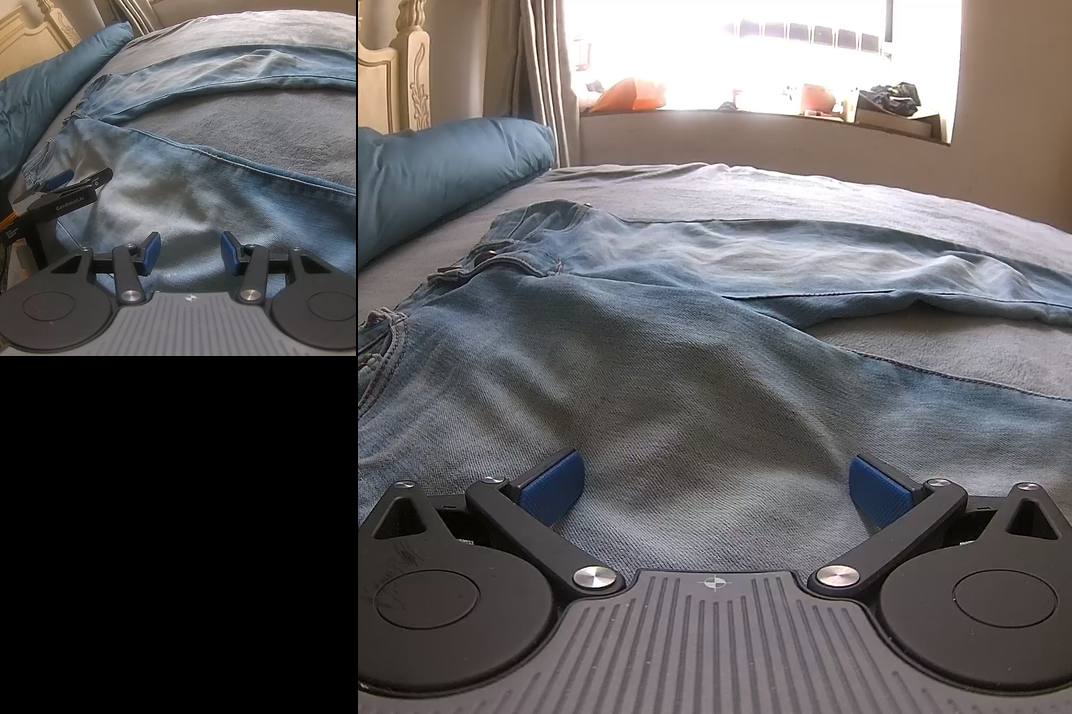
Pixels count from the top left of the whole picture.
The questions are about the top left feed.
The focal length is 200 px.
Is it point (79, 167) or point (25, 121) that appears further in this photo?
point (25, 121)

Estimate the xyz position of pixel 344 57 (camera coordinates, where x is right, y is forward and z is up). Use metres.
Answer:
(0.283, 0.218, 0.220)

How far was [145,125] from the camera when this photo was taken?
295 millimetres

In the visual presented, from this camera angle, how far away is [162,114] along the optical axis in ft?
0.965

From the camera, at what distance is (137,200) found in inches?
8.44

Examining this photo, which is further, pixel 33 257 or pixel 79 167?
pixel 79 167

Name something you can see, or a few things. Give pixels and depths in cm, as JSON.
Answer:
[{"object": "grey fleece-covered bed", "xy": [275, 123], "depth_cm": 20.0}]

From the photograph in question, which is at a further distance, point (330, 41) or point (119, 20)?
point (119, 20)

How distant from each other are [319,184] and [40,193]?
32.4 cm

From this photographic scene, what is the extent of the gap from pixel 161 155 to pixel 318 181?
16.8 centimetres

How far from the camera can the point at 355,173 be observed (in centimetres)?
13.3

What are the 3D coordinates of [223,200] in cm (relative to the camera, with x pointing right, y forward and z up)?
(3.9, 17.2, -1.9)

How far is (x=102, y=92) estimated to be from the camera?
445 millimetres

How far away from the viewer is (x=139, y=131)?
0.283 m

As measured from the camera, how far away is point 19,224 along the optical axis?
0.561ft

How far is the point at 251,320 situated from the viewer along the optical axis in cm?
4.3

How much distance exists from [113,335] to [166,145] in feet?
0.712

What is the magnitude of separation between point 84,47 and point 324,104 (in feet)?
2.888
